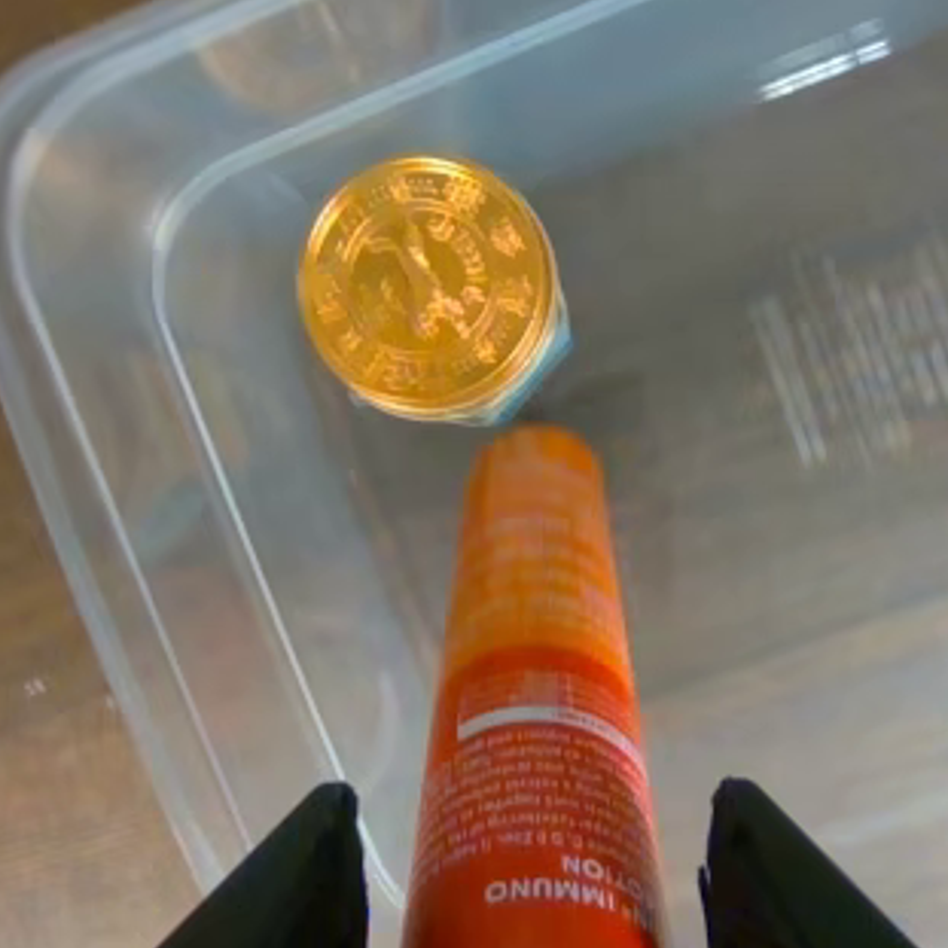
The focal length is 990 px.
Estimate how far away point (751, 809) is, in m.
0.085
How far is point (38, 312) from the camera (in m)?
0.110
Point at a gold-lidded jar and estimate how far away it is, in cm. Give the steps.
Position in the image: (431, 297)
Edges: (300, 289), (559, 289)
Size in pixels = 559 - 300 = 259 px
Real size ≈ 3.9 cm
Distance from the camera = focal length · real size / size in pixels = 990 · 3.9 / 259 = 14.9 cm
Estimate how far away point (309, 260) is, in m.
0.149
